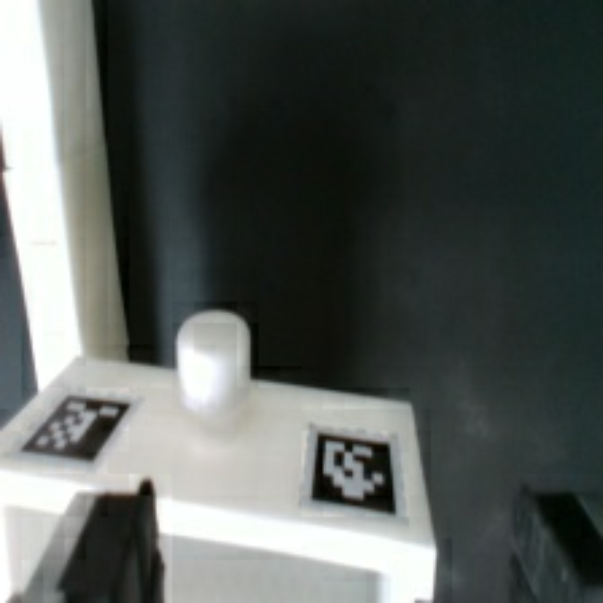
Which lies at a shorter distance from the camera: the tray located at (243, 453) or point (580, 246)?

The tray located at (243, 453)

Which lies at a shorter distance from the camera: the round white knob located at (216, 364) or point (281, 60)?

The round white knob located at (216, 364)

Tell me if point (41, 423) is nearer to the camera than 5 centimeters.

No

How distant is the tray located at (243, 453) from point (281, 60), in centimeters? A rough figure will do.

9 centimeters

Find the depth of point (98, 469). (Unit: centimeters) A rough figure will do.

11 centimeters

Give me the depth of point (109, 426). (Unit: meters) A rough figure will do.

0.12 meters

